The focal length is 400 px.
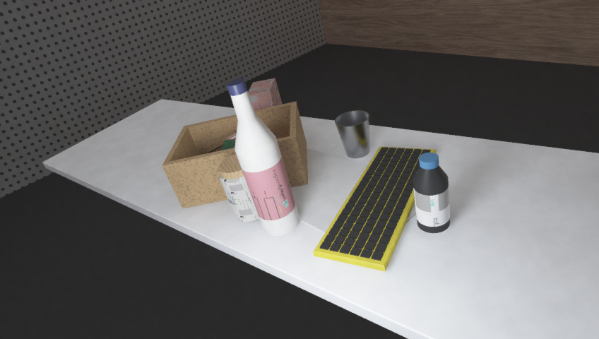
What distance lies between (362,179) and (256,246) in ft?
0.860

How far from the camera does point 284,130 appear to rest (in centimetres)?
103.8

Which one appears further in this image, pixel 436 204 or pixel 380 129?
pixel 380 129

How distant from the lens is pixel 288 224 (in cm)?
76.6

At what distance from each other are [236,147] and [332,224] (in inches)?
8.95

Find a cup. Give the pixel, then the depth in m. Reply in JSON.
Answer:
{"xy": [354, 133], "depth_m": 0.906}

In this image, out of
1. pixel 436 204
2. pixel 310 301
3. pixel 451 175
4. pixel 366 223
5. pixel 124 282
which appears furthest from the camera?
pixel 124 282

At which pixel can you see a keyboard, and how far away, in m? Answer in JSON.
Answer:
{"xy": [374, 211], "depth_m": 0.750}

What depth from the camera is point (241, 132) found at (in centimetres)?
67.8

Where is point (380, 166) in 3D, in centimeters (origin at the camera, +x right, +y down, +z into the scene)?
(17.5, -0.7, 87.0)

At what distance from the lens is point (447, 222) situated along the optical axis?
0.686m

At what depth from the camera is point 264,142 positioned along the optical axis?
68.1 cm

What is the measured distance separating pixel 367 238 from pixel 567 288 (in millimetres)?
291

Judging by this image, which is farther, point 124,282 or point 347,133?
point 124,282

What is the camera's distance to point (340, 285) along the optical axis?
641 millimetres

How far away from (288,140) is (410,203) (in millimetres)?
279

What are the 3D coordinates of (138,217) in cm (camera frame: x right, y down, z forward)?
(-96.8, 29.0, 240.7)

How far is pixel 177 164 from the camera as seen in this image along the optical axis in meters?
0.873

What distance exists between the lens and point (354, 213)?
2.480ft

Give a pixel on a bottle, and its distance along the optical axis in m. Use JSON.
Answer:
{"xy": [263, 166], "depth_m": 0.692}
